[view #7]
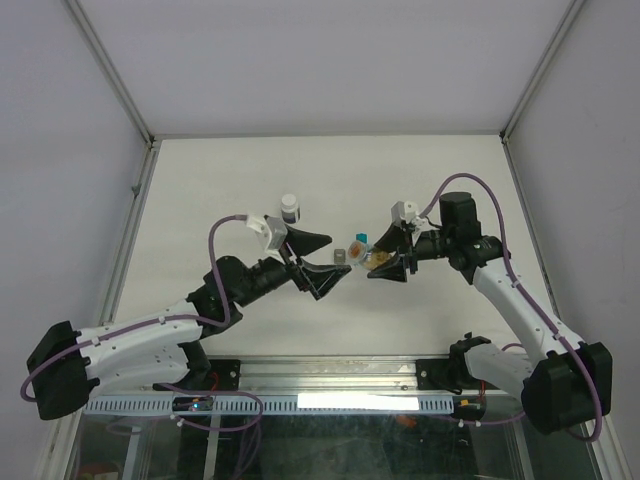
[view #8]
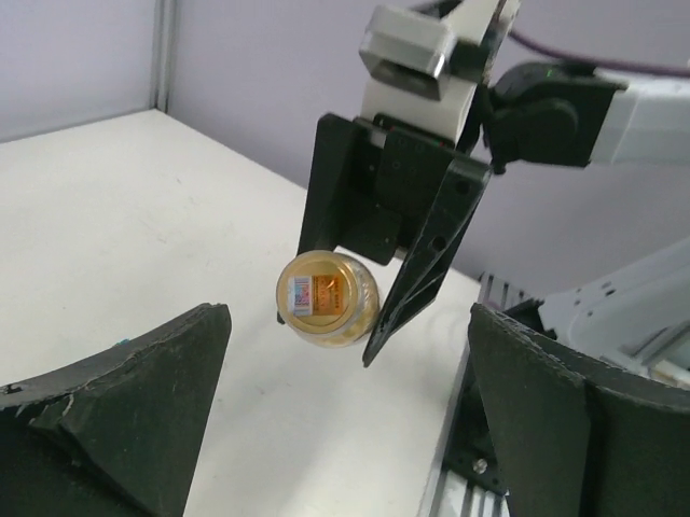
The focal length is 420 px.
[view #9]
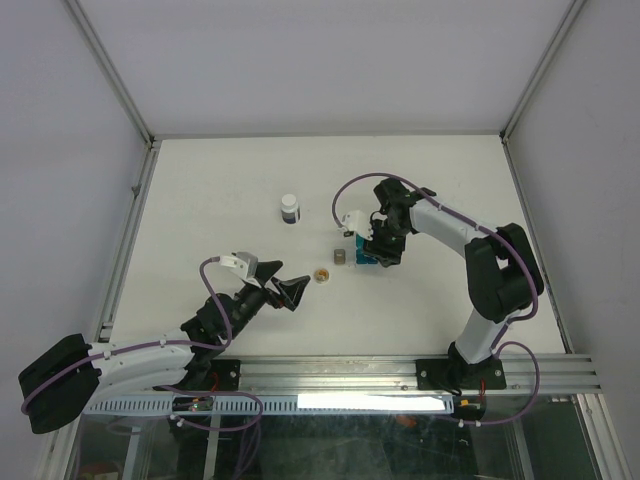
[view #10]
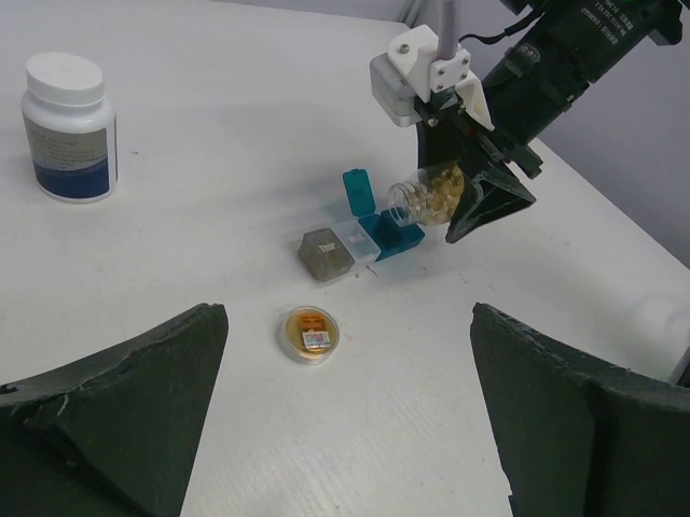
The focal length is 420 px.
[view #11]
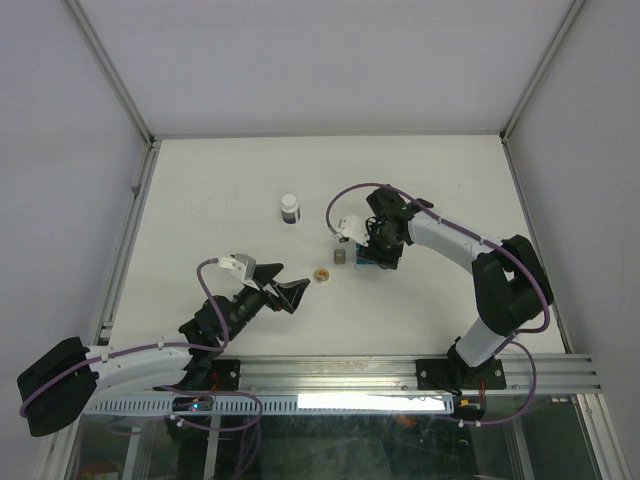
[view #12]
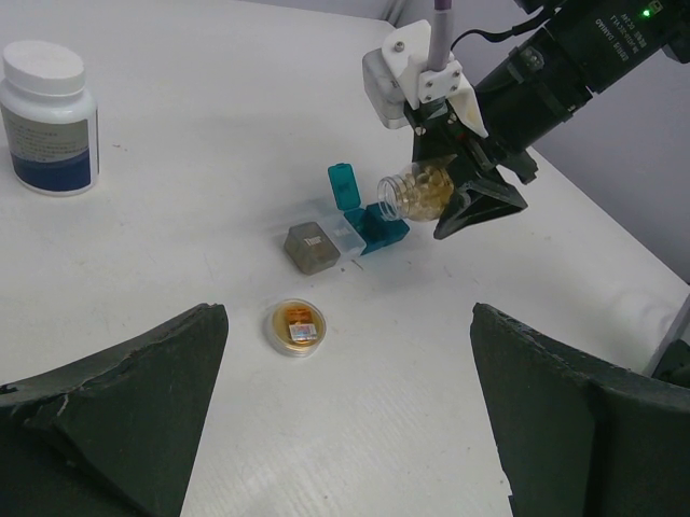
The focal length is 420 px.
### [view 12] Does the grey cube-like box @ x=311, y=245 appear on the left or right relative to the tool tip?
Left, that's it.

